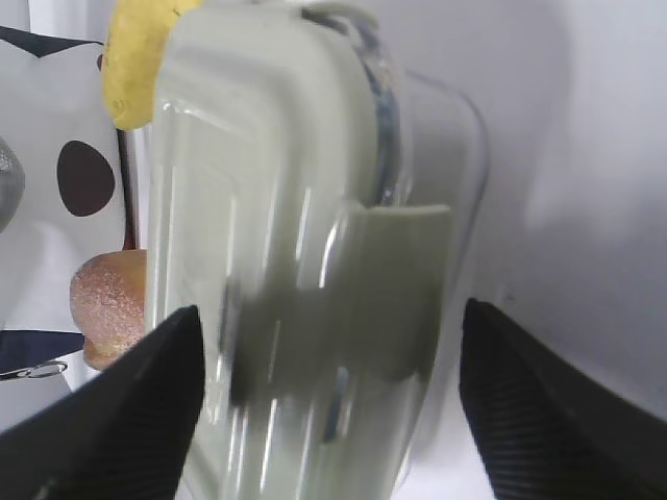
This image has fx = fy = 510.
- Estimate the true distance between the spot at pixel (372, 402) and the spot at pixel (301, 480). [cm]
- 2 centimetres
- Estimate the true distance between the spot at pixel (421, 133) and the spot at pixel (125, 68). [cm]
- 19 centimetres
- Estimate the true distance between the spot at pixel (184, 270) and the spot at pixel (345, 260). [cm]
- 7 centimetres
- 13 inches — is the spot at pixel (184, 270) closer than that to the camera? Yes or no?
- yes
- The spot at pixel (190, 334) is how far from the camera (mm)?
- 107 millimetres
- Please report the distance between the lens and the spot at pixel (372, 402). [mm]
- 107 millimetres
